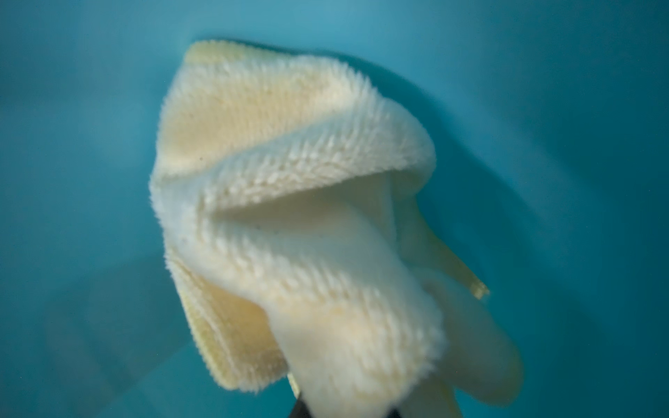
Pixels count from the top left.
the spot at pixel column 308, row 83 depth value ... 61 mm
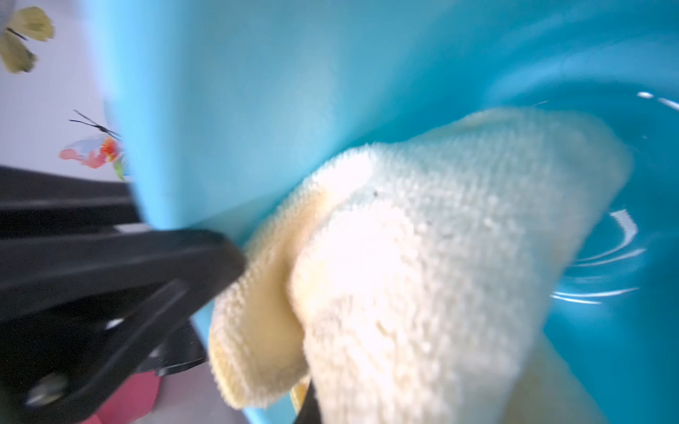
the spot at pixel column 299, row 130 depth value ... 65 mm
